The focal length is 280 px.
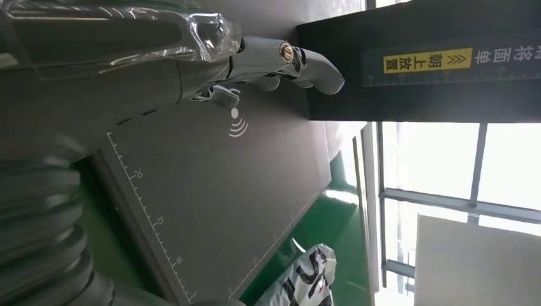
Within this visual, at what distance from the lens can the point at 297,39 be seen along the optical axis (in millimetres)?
405
